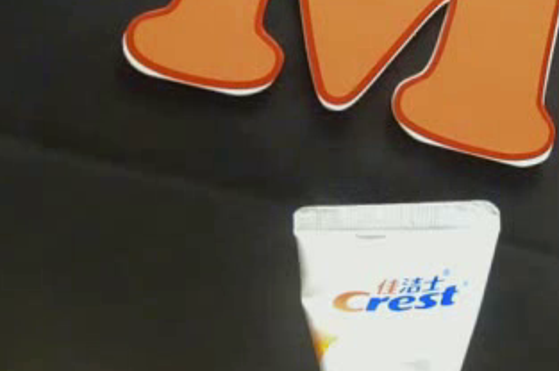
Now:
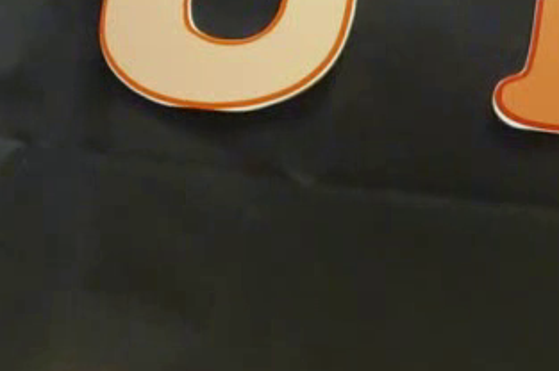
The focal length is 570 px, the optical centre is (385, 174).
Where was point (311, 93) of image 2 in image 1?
out of view
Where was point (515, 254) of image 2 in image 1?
[125, 228]
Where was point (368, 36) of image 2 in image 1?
out of view
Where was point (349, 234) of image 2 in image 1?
out of view
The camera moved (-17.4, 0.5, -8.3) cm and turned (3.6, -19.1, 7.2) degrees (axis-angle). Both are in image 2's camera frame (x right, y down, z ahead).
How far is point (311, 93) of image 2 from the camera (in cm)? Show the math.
Same point in image 1: out of view, so can't triangulate
Depth by eye ≈ 53.7 cm
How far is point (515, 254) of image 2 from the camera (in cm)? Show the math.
Same point in image 1: (125, 228)
Lens distortion: too large to triangulate
Depth by eye ≈ 53.8 cm
